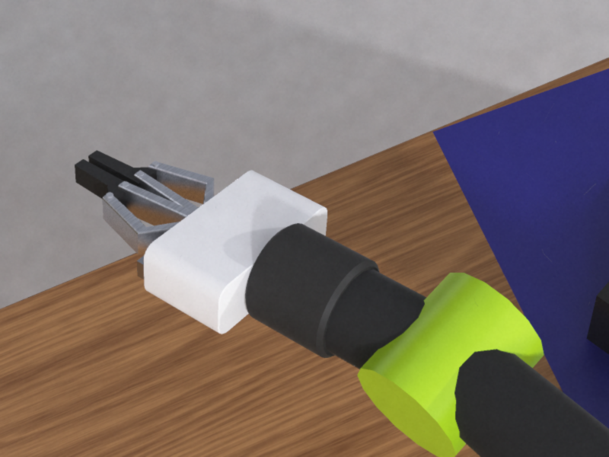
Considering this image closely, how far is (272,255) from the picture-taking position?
30.89 inches

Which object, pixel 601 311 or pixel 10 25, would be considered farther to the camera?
pixel 10 25

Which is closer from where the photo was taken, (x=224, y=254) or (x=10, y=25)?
(x=224, y=254)

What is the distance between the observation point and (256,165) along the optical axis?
7.113 ft

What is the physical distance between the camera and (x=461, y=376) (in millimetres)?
723

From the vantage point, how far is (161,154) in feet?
7.21

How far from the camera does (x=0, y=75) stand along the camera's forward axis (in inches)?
90.89

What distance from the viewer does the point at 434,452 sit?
76.6 centimetres

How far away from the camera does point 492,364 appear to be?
2.365 feet

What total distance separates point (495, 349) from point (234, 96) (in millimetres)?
1553

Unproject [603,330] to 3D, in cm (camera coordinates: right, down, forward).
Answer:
(22.0, 7.5, 96.2)

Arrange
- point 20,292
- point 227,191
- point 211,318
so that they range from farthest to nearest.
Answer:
point 20,292, point 227,191, point 211,318

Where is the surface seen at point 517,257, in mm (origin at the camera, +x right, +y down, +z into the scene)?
(168, 23, 1032)

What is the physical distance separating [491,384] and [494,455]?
38 millimetres

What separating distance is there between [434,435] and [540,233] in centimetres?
34.1

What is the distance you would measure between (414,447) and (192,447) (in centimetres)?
16.6

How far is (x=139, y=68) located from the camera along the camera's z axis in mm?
2287

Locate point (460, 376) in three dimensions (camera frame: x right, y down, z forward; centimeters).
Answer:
(8.7, 8.2, 72.3)

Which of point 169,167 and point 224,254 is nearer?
point 224,254

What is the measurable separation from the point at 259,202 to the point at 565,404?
245 mm

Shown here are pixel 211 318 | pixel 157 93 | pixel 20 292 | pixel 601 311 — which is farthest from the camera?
pixel 157 93

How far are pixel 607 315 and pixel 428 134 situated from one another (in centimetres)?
24.0

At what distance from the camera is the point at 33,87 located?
90.14 inches
